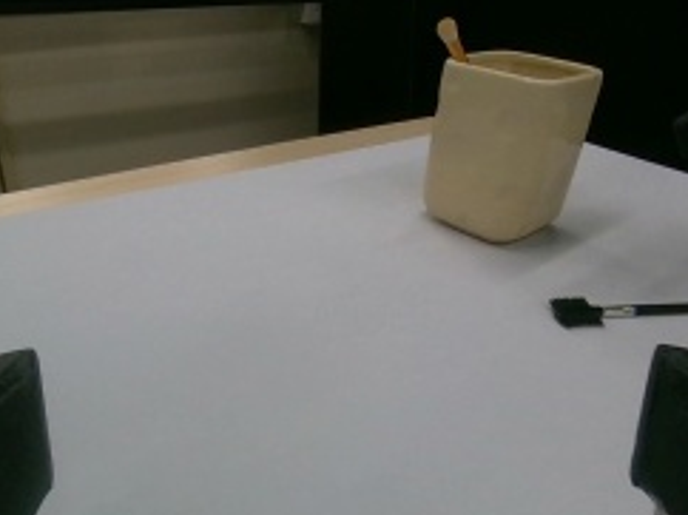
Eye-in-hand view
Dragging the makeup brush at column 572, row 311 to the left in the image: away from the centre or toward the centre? toward the centre
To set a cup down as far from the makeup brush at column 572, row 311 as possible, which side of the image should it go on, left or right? left
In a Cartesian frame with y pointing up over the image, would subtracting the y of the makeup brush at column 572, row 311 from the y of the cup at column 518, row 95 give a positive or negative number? positive
